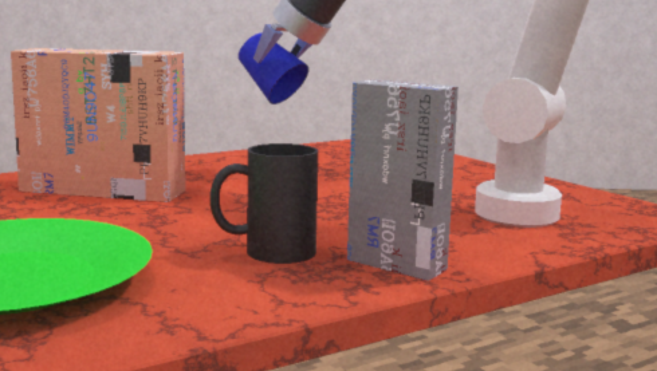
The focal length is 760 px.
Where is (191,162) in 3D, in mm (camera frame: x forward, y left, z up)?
(1160, 213, 35)

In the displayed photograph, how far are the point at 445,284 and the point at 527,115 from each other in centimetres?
25.3

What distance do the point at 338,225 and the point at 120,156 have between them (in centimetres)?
29.0

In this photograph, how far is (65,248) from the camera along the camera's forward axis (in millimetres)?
727

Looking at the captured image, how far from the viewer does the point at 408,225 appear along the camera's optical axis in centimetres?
69.5

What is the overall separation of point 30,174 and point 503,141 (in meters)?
0.588

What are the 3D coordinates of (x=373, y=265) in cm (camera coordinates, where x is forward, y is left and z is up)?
(72.5, -4.2, -7.6)

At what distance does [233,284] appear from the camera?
26.32 inches

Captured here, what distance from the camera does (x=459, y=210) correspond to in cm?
93.2

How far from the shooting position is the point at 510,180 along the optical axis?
0.881 m

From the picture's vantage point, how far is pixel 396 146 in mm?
687

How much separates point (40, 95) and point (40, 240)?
261 mm

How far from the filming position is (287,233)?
0.719 metres

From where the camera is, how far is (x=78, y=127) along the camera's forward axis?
3.035ft
